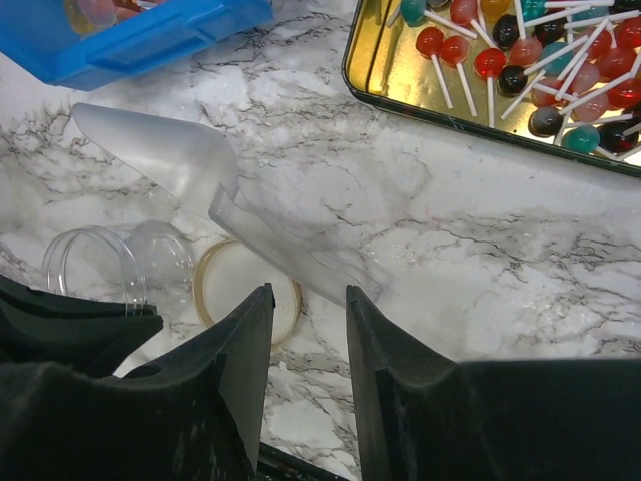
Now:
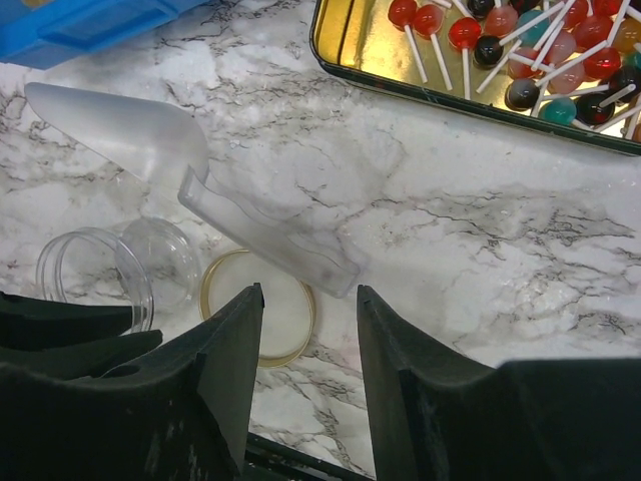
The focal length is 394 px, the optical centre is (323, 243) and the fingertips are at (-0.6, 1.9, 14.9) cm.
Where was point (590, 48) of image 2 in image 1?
[614, 79]
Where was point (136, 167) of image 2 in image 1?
[170, 184]
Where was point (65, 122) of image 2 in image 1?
[107, 140]
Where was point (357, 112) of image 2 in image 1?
[382, 136]
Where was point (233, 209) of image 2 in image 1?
[260, 226]
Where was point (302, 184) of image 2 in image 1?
[328, 203]
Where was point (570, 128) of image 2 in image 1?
[594, 157]
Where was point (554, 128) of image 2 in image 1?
[577, 157]
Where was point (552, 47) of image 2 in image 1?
[576, 77]
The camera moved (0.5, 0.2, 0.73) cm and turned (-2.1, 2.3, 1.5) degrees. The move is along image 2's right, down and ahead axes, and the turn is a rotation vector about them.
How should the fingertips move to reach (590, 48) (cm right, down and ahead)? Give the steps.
In image 1: (614, 79)
Lens distortion: small, but the shift is too small to rely on once the turn is undone
Depth by eye ≈ 17.5 cm
Right of the camera ≈ 12.0 cm
Down from the camera ≈ -8.8 cm
Offset = (right, down, depth) − fingertips = (12.0, -8.8, 17.5) − (-0.6, 1.9, 14.9) = (12.6, -10.7, 2.6) cm
Between the fingers? no
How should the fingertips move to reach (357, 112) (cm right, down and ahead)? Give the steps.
In image 1: (382, 136)
Lens distortion: small
Corrected for the turn = (382, 136) rotated by (2.1, -2.3, -1.5) degrees = (363, 120)
Disparity in y = 120 − 112 = 8 px, too small to triangulate
Depth by eye ≈ 22.8 cm
Right of the camera = (x − centre x) × depth ÷ focal length = (357 − 323) × 22.8 ÷ 394 = 2.0 cm
Down from the camera = (y − centre y) × depth ÷ focal length = (112 − 243) × 22.8 ÷ 394 = -7.6 cm
Offset = (right, down, depth) − fingertips = (2.0, -7.6, 22.8) − (-0.6, 1.9, 14.9) = (2.6, -9.5, 7.9) cm
Between the fingers? no
